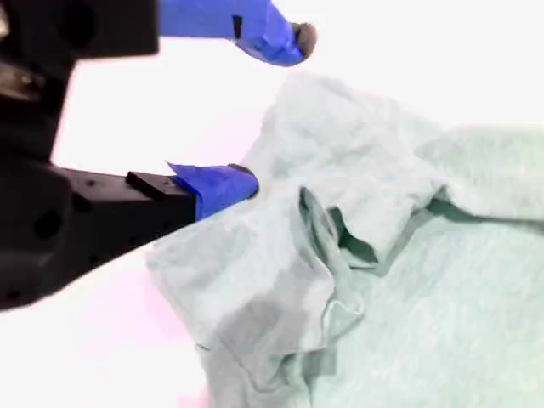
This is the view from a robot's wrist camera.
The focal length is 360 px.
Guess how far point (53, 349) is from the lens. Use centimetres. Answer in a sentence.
Point (53, 349) lies at roughly 24.8cm from the camera.
